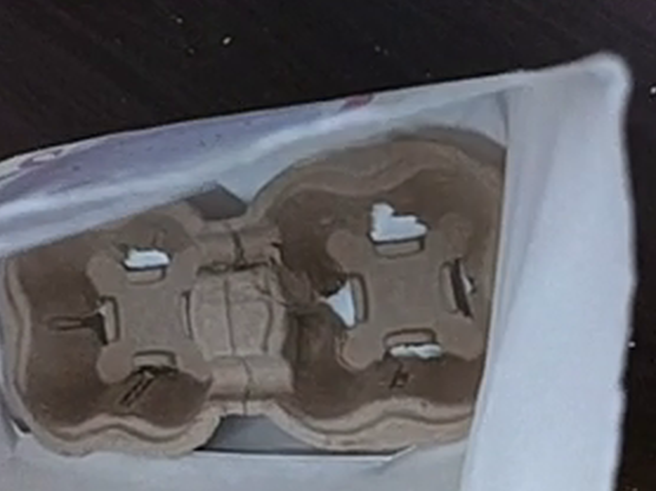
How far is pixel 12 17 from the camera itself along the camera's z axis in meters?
0.47

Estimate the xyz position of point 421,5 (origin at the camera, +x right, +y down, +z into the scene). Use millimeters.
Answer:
(54, -142, 458)

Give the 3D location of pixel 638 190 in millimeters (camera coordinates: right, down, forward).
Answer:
(168, -28, 412)

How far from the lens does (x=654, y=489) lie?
1.181ft

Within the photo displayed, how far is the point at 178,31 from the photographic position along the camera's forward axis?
0.46m

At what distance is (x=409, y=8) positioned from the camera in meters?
0.46

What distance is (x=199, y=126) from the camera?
10.85 inches

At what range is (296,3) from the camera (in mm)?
463

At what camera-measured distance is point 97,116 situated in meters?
0.45

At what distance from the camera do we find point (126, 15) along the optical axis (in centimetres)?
46.9

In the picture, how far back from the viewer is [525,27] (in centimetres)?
44.8
